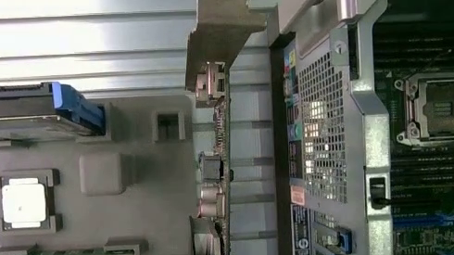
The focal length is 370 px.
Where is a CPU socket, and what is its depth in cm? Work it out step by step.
Location: (443, 101)
Edges: (441, 74), (443, 144)
Apparent size = √((443 − 441)² + (144 − 74)²) = 70 px
Actual size ≈ 7.3 cm
Distance from the camera = focal length × actual size / apparent size = 370 × 7.3 / 70 = 38.6 cm
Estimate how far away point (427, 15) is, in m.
0.36
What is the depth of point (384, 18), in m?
0.36
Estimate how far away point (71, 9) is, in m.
0.38
